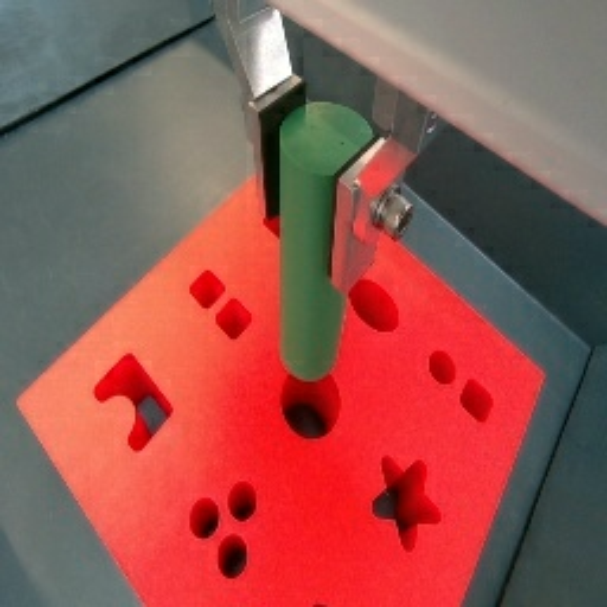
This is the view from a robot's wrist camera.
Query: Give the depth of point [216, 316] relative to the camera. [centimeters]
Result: 23.7 cm
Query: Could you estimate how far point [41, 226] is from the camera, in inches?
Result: 12.3 in
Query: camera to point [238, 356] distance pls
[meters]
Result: 0.226 m
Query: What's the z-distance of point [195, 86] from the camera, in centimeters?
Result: 40.5 cm
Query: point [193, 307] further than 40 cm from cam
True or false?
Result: false
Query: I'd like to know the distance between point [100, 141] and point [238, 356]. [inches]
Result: 9.8 in
